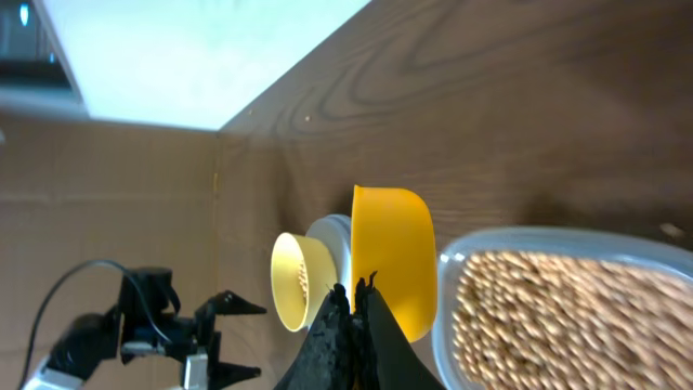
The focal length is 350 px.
In camera coordinates, point x=607, y=264 has a depth of 17.9 centimeters.
Point x=99, y=250 and point x=607, y=264 sit about 116.2 centimeters from each other.
In the real scene, point x=479, y=25 and point x=149, y=215 are separated by 105.4 centimeters, point to point.
The camera sees point x=149, y=215 at a depth of 105.9 centimeters.
Measured from the camera, the farther of point x=99, y=250 and point x=479, y=25 is point x=99, y=250.
distance from point x=310, y=171 to point x=543, y=140 is roughly 37.8 centimeters
The range from the camera to point x=310, y=171 is 57.6 centimeters.
